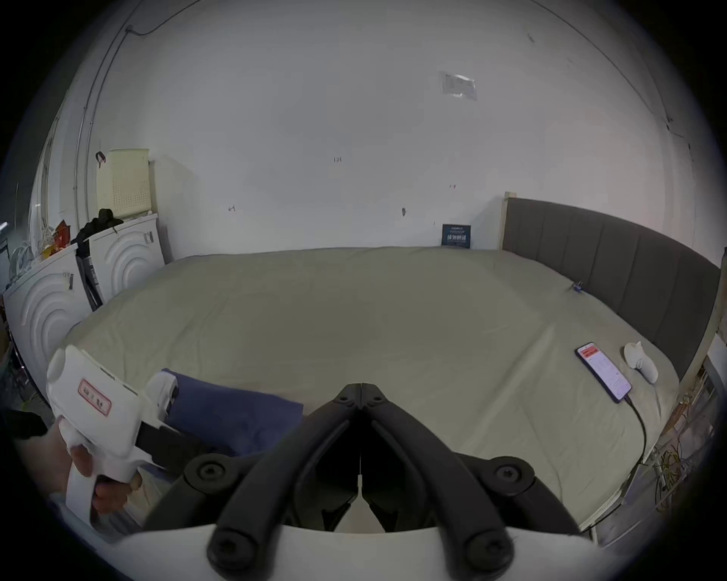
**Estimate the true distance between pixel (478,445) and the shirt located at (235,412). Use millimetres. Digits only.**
306

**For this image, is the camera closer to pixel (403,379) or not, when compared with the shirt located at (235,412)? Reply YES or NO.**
NO

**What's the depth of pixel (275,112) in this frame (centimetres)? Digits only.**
82.3

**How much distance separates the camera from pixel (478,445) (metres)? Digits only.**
0.192

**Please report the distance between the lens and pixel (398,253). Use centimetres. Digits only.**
94.7

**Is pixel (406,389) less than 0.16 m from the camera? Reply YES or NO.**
NO

